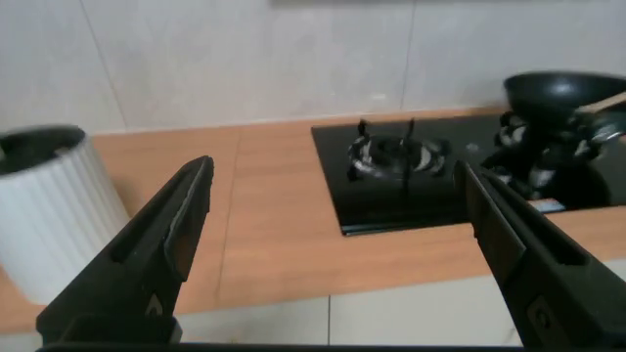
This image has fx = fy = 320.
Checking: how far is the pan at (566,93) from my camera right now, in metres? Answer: 0.716 m
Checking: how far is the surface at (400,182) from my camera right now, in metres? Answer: 0.590 m
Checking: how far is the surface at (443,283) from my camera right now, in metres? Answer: 0.415 m
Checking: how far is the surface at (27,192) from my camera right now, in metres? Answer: 0.338 m
